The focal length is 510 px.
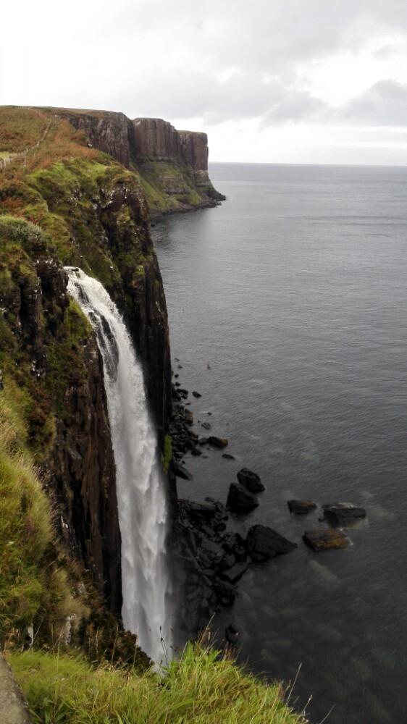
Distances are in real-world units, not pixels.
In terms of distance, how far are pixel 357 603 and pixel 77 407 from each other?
2450cm

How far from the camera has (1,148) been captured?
5147 cm

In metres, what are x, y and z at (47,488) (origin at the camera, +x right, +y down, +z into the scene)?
(-4.97, 4.03, 16.36)

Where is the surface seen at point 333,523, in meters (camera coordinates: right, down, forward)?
(10.54, 13.06, 41.59)

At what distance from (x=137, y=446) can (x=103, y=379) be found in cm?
817

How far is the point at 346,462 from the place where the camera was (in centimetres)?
4831

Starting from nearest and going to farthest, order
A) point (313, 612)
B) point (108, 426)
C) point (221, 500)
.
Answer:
point (108, 426)
point (313, 612)
point (221, 500)

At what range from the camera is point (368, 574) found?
36781 millimetres

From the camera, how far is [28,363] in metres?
19.8

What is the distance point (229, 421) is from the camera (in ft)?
185

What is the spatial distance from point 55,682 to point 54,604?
3544 millimetres

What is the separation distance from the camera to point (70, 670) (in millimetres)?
8453

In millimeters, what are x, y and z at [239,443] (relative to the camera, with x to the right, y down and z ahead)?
(3665, 8329, 52469)

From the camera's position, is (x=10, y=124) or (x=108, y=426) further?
(x=10, y=124)

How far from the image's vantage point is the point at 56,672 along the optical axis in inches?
321

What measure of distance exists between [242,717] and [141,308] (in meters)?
37.1

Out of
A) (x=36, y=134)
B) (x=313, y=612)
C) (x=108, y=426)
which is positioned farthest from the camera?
(x=36, y=134)

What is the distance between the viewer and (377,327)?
257 ft

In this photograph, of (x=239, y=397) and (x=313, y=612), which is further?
(x=239, y=397)

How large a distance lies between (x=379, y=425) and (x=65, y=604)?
47.1 metres

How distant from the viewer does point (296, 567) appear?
37.9 m

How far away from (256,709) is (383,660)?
27552 mm

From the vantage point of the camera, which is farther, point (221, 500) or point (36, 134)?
point (36, 134)
